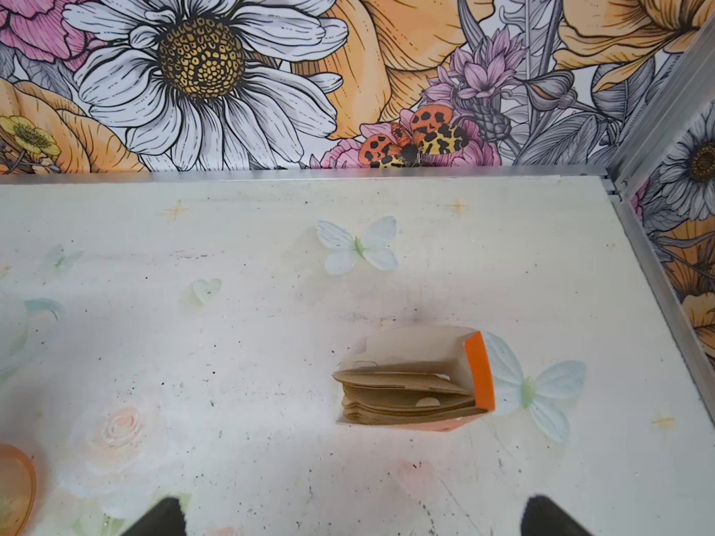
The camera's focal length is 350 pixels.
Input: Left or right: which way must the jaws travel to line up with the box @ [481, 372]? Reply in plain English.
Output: To reach the box @ [481, 372], the hand has to go right.
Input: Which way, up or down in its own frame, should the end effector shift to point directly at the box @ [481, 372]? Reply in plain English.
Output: In the gripper frame, pointing straight at the box @ [481, 372] requires the gripper to move down.
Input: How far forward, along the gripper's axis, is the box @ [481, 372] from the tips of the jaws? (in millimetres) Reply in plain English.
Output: The forward distance from the fingertips along the approach axis to the box @ [481, 372] is 136mm.
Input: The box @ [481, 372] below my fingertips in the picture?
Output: No.
